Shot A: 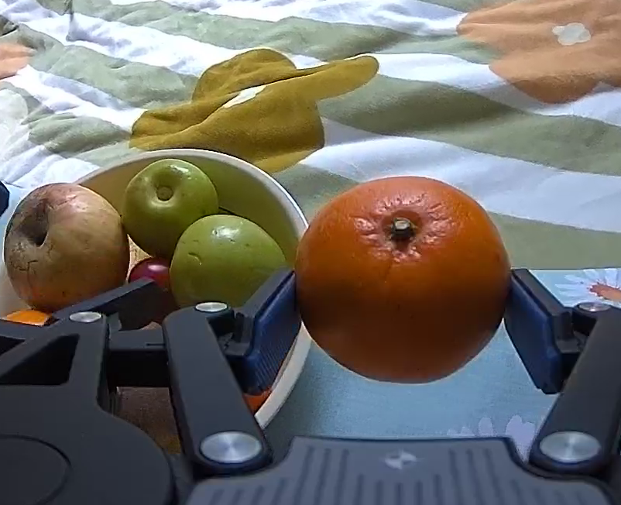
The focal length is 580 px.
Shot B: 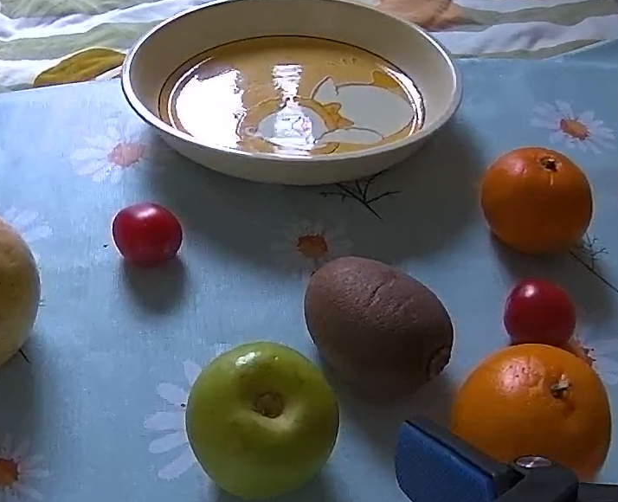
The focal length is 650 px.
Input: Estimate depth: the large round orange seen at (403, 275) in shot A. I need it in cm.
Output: 11.7 cm
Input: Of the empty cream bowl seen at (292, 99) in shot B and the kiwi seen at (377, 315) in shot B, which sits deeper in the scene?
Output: The empty cream bowl
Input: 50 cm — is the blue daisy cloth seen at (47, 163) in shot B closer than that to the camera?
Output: Yes
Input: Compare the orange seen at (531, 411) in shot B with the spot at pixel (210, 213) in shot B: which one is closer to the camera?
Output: The orange seen at (531, 411) in shot B
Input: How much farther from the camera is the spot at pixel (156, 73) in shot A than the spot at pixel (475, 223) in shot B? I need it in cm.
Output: 43.0 cm
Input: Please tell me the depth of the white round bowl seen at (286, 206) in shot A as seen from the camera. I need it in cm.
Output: 28.8 cm
